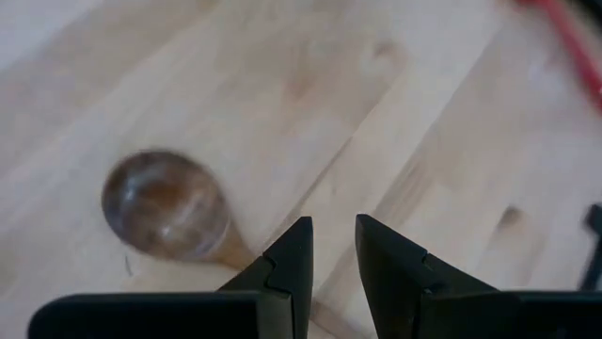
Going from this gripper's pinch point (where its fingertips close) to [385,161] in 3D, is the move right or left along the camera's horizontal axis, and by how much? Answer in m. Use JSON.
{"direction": "right", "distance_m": 0.052}

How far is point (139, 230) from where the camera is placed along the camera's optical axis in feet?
0.53

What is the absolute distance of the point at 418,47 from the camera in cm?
26.4

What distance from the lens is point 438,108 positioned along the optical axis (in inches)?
10.11

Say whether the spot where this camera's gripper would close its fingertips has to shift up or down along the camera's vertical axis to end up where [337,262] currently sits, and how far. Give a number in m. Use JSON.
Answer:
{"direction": "down", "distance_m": 0.042}

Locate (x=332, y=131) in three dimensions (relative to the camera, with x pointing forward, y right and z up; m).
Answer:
(0.228, 0.022, 0.031)

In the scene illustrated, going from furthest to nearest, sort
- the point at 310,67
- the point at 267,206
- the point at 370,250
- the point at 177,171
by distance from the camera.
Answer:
the point at 310,67
the point at 267,206
the point at 177,171
the point at 370,250

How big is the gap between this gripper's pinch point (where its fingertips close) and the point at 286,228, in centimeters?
10.0

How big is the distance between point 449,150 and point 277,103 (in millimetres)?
146

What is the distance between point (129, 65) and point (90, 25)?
0.04 m

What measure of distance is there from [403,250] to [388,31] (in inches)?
9.24

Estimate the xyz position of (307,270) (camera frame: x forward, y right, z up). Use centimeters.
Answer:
(7.8, 0.1, -2.5)

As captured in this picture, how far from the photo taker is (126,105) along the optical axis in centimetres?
19.5

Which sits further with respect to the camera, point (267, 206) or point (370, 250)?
point (267, 206)

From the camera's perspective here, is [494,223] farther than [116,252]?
Yes

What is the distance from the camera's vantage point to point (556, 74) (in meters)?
0.30

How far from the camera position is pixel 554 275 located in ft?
0.83

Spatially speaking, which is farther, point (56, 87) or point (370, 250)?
point (56, 87)

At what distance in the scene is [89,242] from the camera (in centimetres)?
17.5

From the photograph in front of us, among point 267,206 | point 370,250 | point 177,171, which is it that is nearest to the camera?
point 370,250

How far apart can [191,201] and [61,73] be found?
119 millimetres

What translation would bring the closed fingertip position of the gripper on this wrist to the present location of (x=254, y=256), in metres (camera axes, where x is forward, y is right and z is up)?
(0.084, -0.041, -0.034)

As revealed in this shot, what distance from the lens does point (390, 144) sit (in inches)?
9.37

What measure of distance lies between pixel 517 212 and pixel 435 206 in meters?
0.08

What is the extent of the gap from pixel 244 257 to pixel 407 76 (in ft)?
0.64

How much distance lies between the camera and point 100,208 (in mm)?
180

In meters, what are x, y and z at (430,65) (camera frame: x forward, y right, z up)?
(0.264, 0.110, 0.093)
